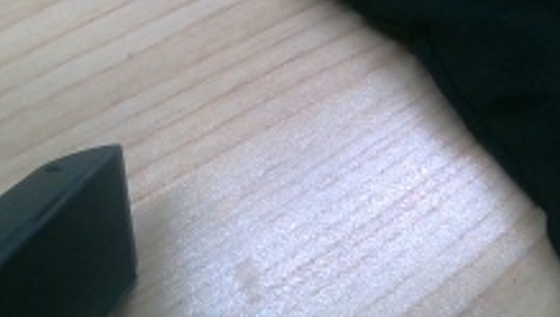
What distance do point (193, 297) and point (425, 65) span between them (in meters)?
0.06

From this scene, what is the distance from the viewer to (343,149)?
109 millimetres

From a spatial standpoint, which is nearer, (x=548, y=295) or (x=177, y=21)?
(x=548, y=295)

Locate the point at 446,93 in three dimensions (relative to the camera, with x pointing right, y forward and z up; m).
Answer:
(0.031, 0.101, 0.012)

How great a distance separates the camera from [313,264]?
10.0 cm

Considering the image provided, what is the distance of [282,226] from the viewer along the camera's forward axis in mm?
104

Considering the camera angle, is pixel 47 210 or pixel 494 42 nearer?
pixel 47 210

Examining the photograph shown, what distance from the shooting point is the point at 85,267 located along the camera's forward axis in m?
0.08

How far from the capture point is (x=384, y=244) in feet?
0.33

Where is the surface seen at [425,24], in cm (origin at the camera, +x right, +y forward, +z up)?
(2.7, 10.1, 2.5)

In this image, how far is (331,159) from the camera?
4.25 inches

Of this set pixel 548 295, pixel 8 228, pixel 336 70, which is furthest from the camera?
pixel 336 70

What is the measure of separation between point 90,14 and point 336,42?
5.6 centimetres

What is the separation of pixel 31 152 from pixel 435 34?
0.08m

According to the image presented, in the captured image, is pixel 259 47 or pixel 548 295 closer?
pixel 548 295

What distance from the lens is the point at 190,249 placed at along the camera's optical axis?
0.10 m

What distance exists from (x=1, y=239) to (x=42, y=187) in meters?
0.01

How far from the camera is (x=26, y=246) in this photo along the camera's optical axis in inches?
2.59

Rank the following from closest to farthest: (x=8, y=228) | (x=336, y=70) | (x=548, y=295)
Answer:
(x=8, y=228)
(x=548, y=295)
(x=336, y=70)

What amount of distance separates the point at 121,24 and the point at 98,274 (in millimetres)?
66

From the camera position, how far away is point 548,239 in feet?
0.30

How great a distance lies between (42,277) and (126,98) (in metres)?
0.06

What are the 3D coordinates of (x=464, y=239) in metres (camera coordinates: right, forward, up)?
(0.034, 0.099, -0.015)
